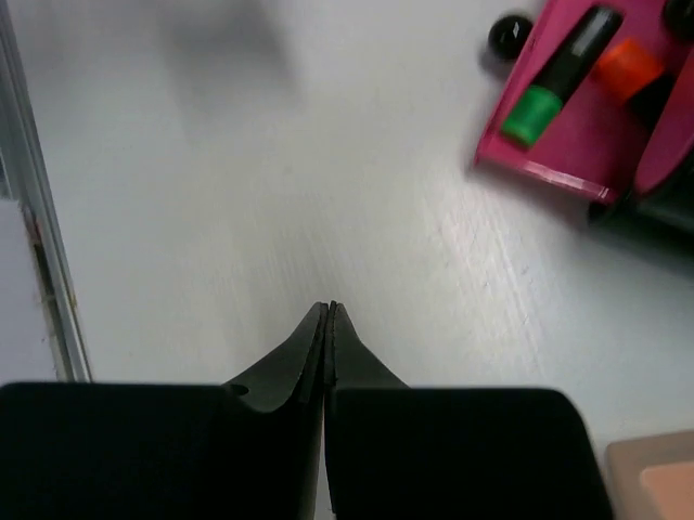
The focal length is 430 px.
> Out of point (467, 248) and point (114, 172), which one is the farther away?
point (114, 172)
> At what distance from the camera does point (601, 143) appear?
11.1 inches
> For this image, determine the depth of point (266, 101).
13.2 inches
> How distant is point (114, 172) from point (536, 245)?
13.3 inches
